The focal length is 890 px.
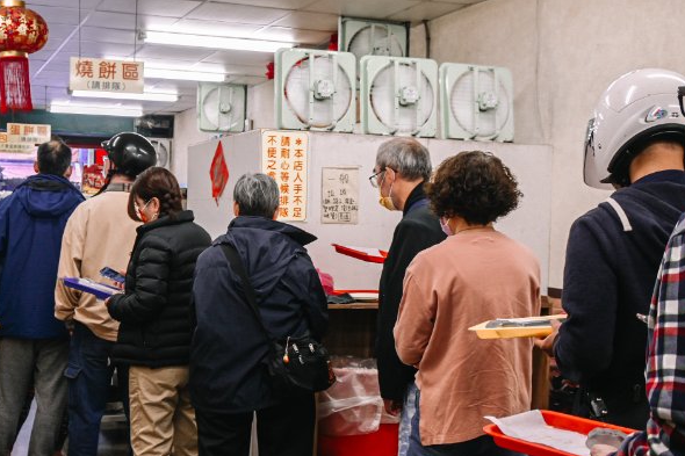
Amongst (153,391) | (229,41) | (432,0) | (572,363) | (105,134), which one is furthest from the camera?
(105,134)

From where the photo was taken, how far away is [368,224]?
5401 mm

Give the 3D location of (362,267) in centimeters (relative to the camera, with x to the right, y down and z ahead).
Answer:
(12, 24, 535)

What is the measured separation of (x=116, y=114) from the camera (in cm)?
1672

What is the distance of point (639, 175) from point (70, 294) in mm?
2850

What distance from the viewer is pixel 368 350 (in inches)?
194

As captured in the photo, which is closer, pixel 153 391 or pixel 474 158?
pixel 474 158

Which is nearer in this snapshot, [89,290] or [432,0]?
[89,290]

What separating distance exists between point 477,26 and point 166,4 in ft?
9.36

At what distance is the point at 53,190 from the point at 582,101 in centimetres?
383

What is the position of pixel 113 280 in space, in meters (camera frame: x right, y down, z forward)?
(-1.02, 0.23, 3.90)

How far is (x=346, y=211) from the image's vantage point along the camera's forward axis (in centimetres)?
533

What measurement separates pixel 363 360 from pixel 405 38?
5.08 meters

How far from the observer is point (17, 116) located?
1588 centimetres

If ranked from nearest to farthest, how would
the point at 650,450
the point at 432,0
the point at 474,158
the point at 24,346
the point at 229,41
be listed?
1. the point at 650,450
2. the point at 474,158
3. the point at 24,346
4. the point at 432,0
5. the point at 229,41

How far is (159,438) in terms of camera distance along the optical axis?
3681 mm

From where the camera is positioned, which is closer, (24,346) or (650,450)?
(650,450)

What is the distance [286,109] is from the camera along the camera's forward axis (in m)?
5.29

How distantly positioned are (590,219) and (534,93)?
5.15 m

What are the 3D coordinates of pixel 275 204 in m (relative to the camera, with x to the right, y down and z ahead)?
(-0.27, -0.09, 3.55)

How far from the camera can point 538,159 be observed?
610cm

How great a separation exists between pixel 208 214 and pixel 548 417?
430 centimetres

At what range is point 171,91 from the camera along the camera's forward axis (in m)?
13.7
